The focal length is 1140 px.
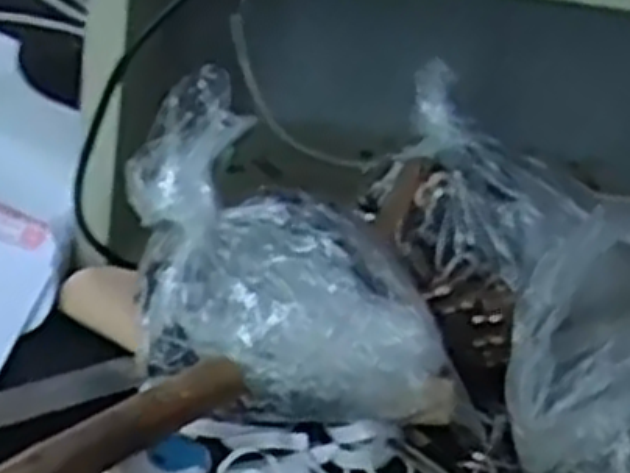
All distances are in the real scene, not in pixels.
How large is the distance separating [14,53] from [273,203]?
0.30 m

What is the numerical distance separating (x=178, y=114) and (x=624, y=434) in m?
0.26

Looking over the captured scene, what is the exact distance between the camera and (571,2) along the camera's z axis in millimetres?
592

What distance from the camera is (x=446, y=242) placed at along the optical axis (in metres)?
0.62

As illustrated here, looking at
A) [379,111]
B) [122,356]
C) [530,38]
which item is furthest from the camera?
[379,111]

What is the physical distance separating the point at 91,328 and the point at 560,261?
9.74 inches

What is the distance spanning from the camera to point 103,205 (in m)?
0.63

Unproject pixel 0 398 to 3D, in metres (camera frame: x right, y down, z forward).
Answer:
(-0.155, 0.080, 0.551)

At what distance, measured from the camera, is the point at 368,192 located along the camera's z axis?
0.66 m

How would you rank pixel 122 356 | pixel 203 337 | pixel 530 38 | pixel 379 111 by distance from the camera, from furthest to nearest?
1. pixel 379 111
2. pixel 530 38
3. pixel 122 356
4. pixel 203 337

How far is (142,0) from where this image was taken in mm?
592

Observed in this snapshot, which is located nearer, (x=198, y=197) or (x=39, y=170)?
(x=198, y=197)

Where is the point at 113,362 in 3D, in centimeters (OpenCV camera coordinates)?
(-10.9, 6.9, 61.0)

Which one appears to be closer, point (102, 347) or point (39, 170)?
point (102, 347)

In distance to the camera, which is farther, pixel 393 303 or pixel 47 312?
pixel 47 312

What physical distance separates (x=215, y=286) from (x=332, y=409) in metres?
0.08

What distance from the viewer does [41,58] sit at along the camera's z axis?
80.3 cm

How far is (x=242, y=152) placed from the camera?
0.84m

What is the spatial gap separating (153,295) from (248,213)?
6.4 centimetres

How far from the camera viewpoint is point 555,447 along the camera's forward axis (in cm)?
52.5

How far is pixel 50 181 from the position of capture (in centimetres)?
71.2

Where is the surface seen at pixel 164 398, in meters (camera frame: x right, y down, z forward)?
(-0.066, 0.072, 0.499)

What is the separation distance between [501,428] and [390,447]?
5.4 cm
